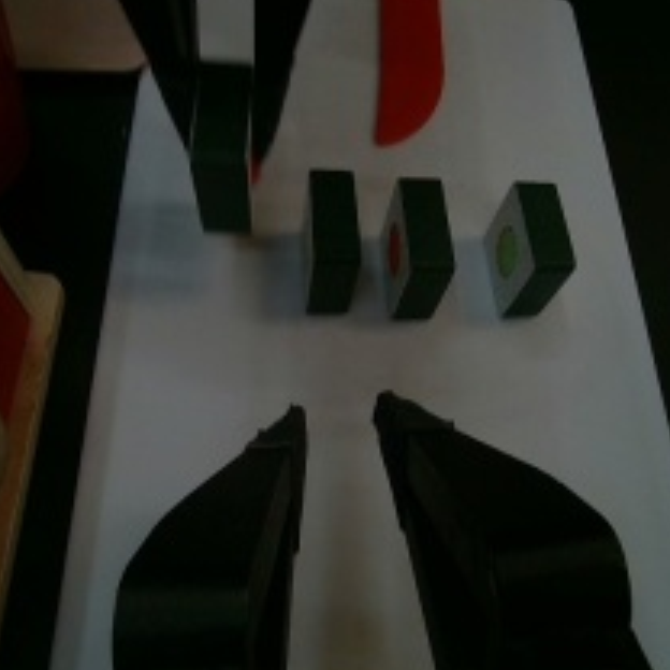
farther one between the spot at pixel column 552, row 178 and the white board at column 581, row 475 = the spot at pixel column 552, row 178
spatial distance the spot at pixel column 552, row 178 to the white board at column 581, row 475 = 5.1 inches
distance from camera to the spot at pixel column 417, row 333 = 9.5 inches
